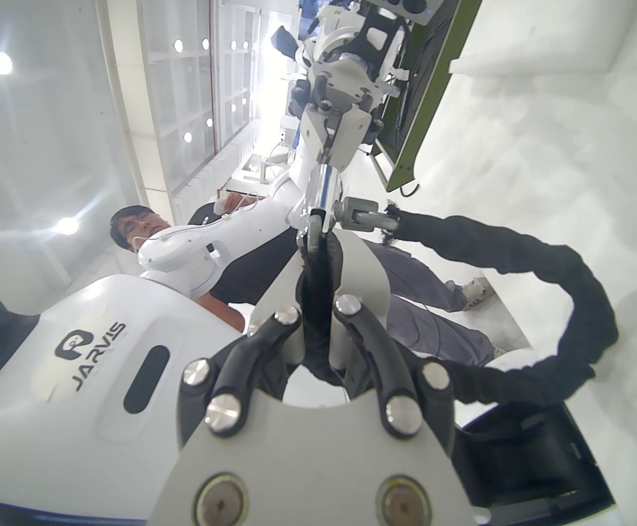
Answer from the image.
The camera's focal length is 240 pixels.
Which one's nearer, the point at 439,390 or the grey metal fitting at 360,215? The point at 439,390 is closer.
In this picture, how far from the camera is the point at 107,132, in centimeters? Looks like 383.5 centimeters.
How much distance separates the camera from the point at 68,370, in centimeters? It's 20.5 centimeters away.
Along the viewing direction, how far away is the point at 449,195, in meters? Looks like 0.427 meters.
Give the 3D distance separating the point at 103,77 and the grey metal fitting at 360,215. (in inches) 220.7 inches
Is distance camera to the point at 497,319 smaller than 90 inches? yes
